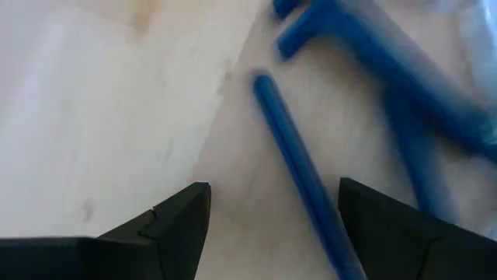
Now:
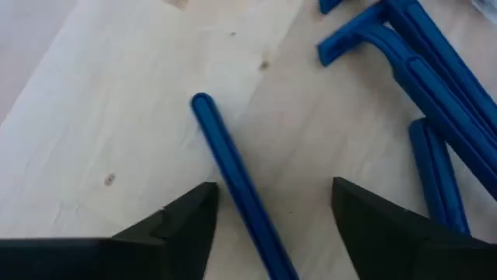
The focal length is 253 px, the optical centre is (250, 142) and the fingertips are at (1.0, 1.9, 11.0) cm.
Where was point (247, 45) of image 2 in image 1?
[209, 58]
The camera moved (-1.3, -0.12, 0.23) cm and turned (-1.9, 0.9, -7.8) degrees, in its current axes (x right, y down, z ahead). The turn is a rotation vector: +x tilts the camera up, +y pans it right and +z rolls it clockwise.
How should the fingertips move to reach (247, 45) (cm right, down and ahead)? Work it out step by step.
In image 1: (209, 58)
Lens distortion: small
With the camera's turn undone = (209, 58) rotated by (1.9, -0.9, 7.8) degrees = (217, 43)
Shift in x = 217 - 247 = -30 px
Pixels from centre = 217 - 250 = -33 px
Depth = (focal length · move right - pixels from centre · move ahead) / shift = (253 · (-1.3) - (-33) · 0.23) / (-30) = (-328.9 - (-7.59)) / (-30) = -321.31 / (-30) = 10.7 cm
Right of the camera = (x - centre x) · depth / focal length = (247 - 250) · 10.7 / 253 = -0.1 cm
Down from the camera = (y - centre y) · depth / focal length = (45 - 142) · 10.7 / 253 = -4.1 cm
Offset = (right, down, depth) - fingertips = (-0.1, -4.1, 10.7) - (1.0, 1.9, 11.0) = (-1.1, -6.0, -0.3) cm
Is that point where the fingertips would close? no
